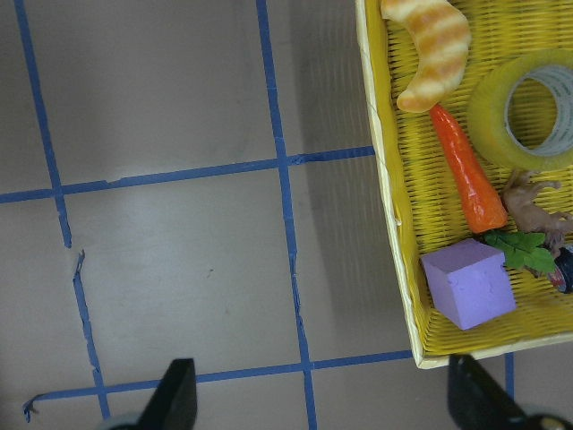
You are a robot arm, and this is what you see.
1. which way to nudge the arm for the tape near [550, 66], left or right
right
2. would 30 cm of forward travel leave the gripper short of the tape near [550, 66]
no
3. From the hand camera, give the tape near [550, 66]'s vertical offset from the gripper centerline.
up: 17.0 cm
